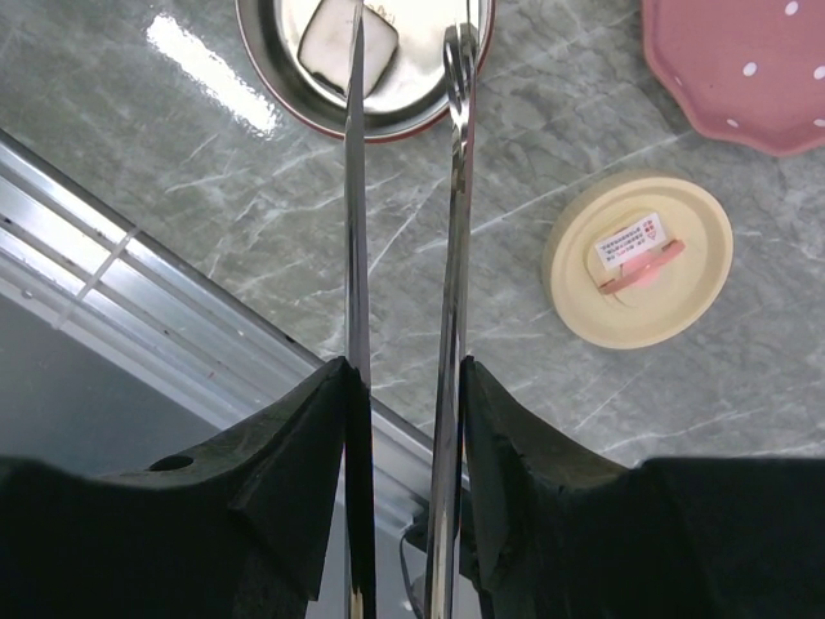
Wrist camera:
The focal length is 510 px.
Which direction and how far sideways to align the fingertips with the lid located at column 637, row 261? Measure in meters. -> right: 0.137 m
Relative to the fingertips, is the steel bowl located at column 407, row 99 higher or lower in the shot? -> higher
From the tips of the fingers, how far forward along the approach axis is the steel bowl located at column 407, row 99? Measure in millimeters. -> 175 mm
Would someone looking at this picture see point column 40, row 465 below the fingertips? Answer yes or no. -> yes
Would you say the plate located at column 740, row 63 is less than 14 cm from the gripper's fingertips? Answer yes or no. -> no
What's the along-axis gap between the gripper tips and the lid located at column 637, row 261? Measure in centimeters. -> 14.2 cm
